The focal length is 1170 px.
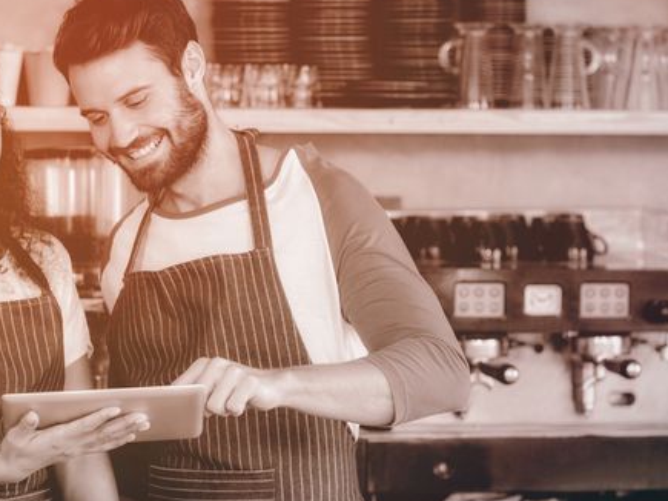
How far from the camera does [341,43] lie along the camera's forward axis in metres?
3.00

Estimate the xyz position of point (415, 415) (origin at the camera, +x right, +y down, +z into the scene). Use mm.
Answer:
(115, 233, 1664)

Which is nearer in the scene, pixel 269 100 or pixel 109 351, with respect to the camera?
pixel 109 351

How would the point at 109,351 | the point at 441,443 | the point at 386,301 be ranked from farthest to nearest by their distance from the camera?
the point at 441,443, the point at 109,351, the point at 386,301

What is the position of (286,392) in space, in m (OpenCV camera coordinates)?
(-0.06, 0.19, 1.57)

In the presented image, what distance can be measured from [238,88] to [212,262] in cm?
107

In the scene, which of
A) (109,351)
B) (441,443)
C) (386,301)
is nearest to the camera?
(386,301)

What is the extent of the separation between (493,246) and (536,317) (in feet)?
0.71

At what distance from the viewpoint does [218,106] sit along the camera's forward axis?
9.52ft

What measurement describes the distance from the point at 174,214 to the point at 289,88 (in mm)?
1021

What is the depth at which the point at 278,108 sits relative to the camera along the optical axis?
2.91 metres

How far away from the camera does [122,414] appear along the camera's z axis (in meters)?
1.52

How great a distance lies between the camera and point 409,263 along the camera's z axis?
6.00 ft

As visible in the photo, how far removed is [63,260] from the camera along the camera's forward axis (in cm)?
206

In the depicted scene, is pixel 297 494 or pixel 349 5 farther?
pixel 349 5

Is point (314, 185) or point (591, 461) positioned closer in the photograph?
point (314, 185)

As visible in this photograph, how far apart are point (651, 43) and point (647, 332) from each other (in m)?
0.75

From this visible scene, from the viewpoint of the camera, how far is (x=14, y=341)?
6.24 feet

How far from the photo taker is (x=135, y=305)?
1.99 m

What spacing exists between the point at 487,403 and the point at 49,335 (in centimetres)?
120

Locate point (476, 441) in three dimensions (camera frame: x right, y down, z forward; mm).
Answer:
(323, 433, 2675)

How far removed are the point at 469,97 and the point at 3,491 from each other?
1.58m

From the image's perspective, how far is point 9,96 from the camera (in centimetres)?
289
